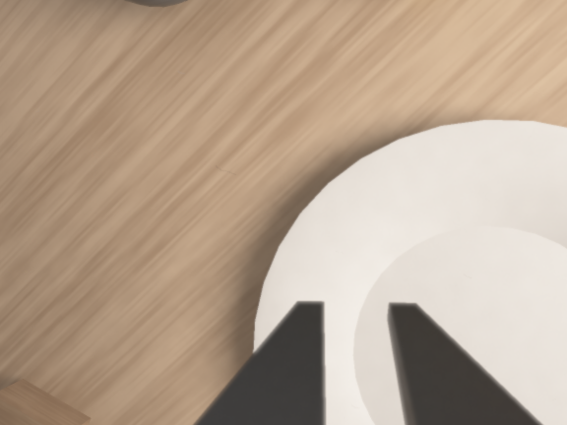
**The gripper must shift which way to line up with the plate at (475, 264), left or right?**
Should be right.

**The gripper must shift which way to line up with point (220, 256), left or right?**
Should be left.

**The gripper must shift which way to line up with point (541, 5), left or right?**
Should be right.

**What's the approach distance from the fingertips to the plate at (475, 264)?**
8.2 centimeters forward.

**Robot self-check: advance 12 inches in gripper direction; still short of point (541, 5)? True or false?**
false

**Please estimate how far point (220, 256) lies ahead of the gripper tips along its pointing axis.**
About 10.6 centimeters along the axis.

